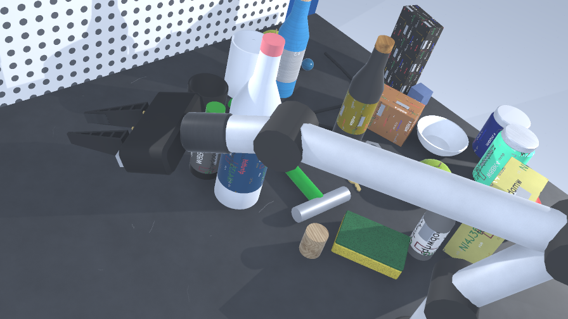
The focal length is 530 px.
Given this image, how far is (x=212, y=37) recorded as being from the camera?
1.334 meters

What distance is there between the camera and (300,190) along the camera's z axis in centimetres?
92.5

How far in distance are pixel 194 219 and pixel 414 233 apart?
35.5 cm

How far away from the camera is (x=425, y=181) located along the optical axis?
0.563 metres

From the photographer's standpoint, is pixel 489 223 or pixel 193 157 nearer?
pixel 489 223

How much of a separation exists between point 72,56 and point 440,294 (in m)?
0.846

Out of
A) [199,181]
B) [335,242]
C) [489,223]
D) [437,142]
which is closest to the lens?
[489,223]

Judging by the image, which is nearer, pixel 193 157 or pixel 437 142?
pixel 193 157

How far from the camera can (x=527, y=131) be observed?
3.224 feet

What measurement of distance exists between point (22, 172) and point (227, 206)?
1.053 ft

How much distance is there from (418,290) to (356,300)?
0.110m

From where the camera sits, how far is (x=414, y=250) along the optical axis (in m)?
0.869

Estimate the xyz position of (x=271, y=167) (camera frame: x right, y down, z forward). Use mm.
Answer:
(-16, 10, 639)

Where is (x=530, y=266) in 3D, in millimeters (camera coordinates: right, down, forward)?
(254, 111, 546)

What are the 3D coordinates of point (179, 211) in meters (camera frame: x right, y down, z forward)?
(-0.164, 0.082, 0.835)

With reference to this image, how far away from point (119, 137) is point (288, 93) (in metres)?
0.487

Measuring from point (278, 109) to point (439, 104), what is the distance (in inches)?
26.65

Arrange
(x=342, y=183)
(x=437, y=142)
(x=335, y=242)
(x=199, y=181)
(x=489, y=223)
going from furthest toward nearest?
(x=437, y=142), (x=342, y=183), (x=199, y=181), (x=335, y=242), (x=489, y=223)

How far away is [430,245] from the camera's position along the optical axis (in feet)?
2.778

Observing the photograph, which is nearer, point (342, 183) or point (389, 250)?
point (389, 250)

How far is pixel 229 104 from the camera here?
3.363 ft

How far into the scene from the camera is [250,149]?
2.104ft

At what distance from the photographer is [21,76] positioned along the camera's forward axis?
3.351 ft
